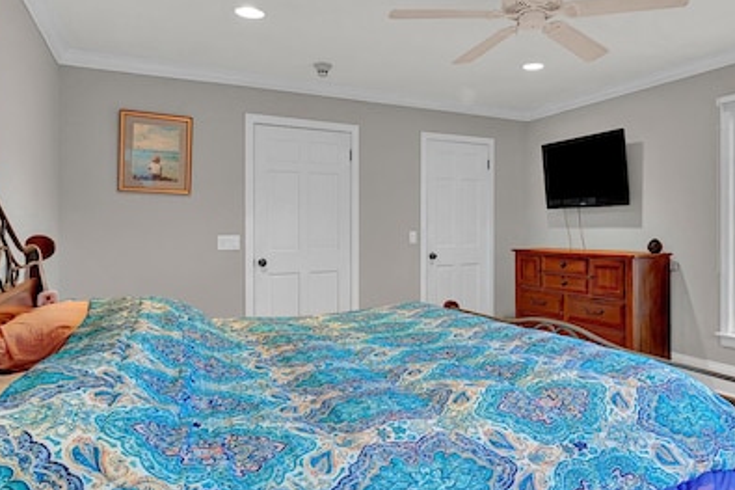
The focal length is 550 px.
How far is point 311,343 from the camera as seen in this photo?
2.34 m

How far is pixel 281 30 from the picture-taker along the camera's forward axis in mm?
3587

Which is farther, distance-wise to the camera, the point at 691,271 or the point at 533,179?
the point at 533,179

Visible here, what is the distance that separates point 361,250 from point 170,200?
1.60 m

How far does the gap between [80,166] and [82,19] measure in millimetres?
1132

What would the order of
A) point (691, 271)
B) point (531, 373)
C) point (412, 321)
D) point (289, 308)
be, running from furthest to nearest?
point (289, 308)
point (691, 271)
point (412, 321)
point (531, 373)

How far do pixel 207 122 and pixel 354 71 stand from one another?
1.24 metres

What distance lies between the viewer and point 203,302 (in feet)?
15.2

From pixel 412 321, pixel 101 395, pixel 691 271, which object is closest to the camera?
pixel 101 395

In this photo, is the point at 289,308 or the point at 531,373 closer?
the point at 531,373

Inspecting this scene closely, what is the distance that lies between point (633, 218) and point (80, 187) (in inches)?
171

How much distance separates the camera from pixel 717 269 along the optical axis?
3693mm

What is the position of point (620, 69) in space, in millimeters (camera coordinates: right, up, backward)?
(2017, 1396, -4061)

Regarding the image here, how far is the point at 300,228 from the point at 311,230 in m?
0.10

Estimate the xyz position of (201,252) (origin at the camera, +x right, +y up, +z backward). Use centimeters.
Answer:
(-127, -5, -463)

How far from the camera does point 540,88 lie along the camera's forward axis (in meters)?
4.70

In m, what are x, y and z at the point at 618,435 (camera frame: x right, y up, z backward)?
(0.65, -0.49, -1.34)

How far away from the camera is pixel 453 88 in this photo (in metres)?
4.80

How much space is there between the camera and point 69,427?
1.08 metres

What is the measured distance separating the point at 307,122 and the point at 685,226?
325 cm

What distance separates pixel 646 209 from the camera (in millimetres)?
4300

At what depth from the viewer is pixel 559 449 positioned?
128 cm
